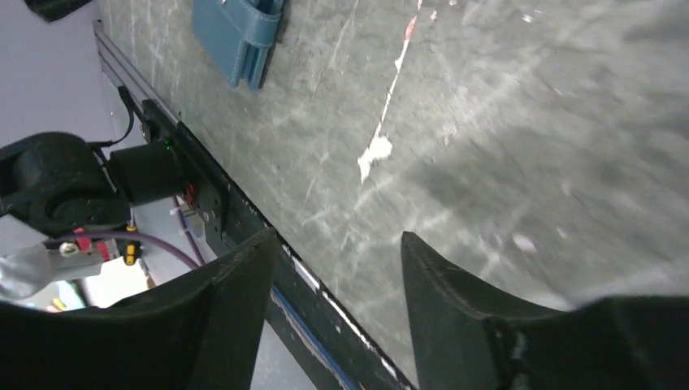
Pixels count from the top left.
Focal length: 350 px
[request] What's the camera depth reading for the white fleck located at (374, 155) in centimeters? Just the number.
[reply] 18.5
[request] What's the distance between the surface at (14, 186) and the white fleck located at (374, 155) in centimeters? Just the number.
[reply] 31.1
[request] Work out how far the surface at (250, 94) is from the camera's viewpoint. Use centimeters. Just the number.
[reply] 25.7
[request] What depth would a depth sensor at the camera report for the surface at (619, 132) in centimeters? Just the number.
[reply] 10.7
